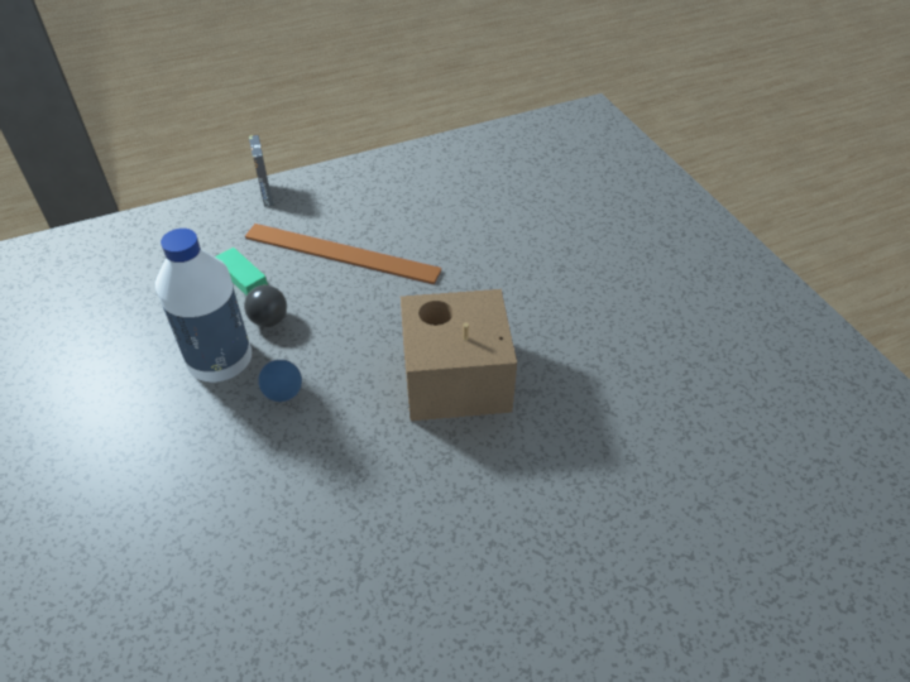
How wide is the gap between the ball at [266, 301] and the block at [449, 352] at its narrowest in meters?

0.123 m.

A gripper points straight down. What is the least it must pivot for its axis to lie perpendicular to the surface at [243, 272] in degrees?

1°.

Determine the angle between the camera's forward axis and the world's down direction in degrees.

42°.

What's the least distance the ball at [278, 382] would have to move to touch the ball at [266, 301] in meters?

0.058 m.

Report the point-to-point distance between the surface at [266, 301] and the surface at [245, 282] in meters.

0.064 m.

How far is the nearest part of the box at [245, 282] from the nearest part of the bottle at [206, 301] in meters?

0.051 m.

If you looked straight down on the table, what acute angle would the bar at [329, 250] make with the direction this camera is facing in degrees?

71°.

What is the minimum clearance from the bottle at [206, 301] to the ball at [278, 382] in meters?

0.032 m.

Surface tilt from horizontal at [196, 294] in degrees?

58°.

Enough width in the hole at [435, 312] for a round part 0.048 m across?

No.

